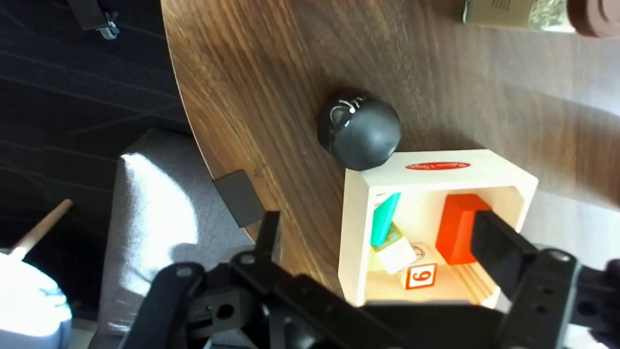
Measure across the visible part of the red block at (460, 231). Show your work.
True size: about 6.6 cm
Opposite edges: (453, 264), (470, 193)
Apparent size = sqrt((470 - 453)^2 + (264 - 193)^2) = 73 px
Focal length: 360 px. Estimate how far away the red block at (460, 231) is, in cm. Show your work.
Distance = focal length * true size / apparent size = 360 * 6.6 / 73 = 32.5 cm
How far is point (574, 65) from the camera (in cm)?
29.5
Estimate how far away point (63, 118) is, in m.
1.172
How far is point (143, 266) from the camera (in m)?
1.003
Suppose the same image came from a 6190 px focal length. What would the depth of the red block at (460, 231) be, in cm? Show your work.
Distance = focal length * true size / apparent size = 6190 * 6.6 / 73 = 559.6 cm
